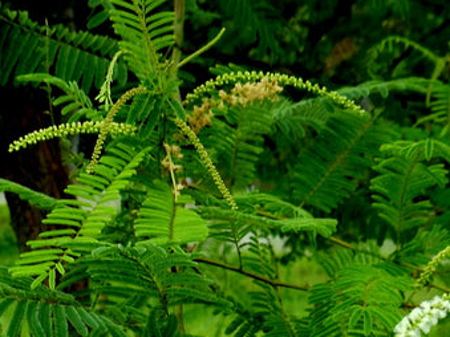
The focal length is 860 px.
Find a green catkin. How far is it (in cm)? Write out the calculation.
Pixel: (271, 77)
Opposite edges: (194, 89), (365, 112)
Span in pixels = sqrt((365 - 194)^2 + (112 - 89)^2) = 173 px
True span: about 9.2 cm
Distance from the camera = focal length * true span / span in pixels = 860 * 9.2 / 173 = 45.7 cm
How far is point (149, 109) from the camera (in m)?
0.426
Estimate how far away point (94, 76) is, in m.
0.561
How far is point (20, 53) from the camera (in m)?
0.552
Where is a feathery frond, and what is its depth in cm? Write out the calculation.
Pixel: (80, 216)
Opposite edges: (32, 285), (146, 149)
Span in pixels = sqrt((146 - 32)^2 + (285 - 149)^2) = 177 px
True span: about 8.2 cm
Distance from the camera = focal length * true span / span in pixels = 860 * 8.2 / 177 = 39.8 cm
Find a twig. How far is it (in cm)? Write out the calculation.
Pixel: (252, 275)
Opposite edges: (195, 259), (307, 289)
Span in pixels = sqrt((307 - 195)^2 + (289 - 259)^2) = 116 px
True span: about 7.3 cm
Distance from the camera = focal length * true span / span in pixels = 860 * 7.3 / 116 = 54.1 cm
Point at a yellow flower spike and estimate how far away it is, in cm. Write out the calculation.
Pixel: (207, 162)
Opposite edges: (175, 117), (236, 208)
Span in pixels = sqrt((236 - 175)^2 + (208 - 117)^2) = 110 px
True span: about 5.5 cm
Distance from the camera = focal length * true span / span in pixels = 860 * 5.5 / 110 = 43.0 cm
